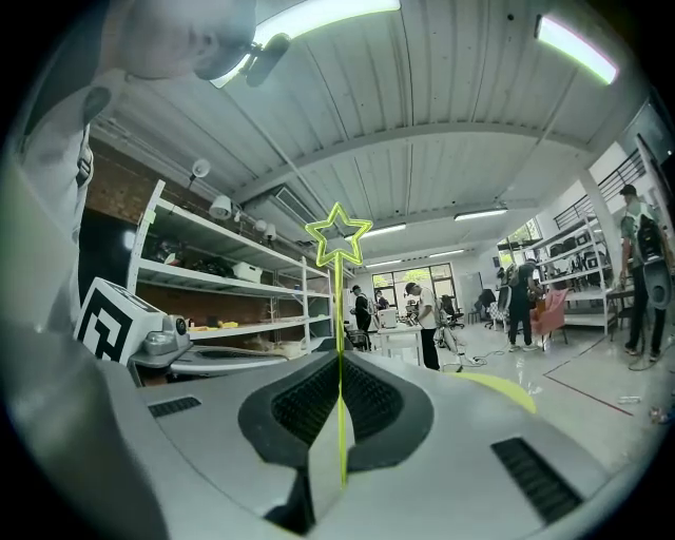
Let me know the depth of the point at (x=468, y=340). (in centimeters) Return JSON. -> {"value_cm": 322.7}
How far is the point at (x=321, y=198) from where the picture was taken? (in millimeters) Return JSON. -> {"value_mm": 2569}
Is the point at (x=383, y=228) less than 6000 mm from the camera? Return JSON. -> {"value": true}
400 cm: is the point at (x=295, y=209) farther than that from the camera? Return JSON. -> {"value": false}
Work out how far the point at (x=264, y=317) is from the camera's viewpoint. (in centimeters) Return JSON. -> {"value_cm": 232.6}
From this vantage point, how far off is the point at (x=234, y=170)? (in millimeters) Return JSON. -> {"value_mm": 1682}
